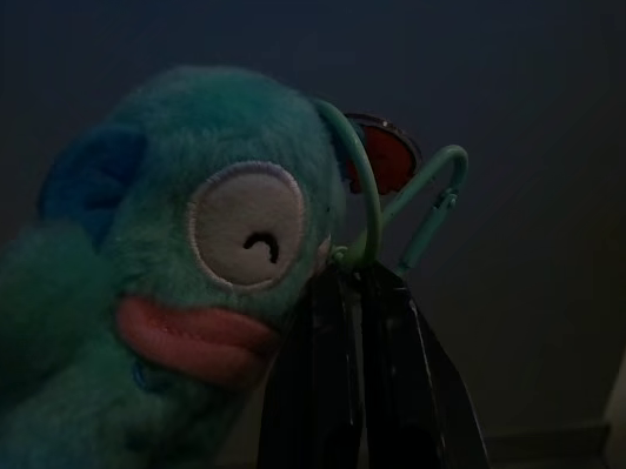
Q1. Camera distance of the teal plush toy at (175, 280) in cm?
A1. 9.2 centimetres

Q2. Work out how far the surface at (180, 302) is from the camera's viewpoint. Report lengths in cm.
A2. 9.1 centimetres

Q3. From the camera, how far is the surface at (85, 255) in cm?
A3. 9.3 centimetres

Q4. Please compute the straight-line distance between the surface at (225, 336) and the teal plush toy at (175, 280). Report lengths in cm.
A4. 1.5 centimetres

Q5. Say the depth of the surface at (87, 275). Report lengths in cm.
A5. 9.2 centimetres

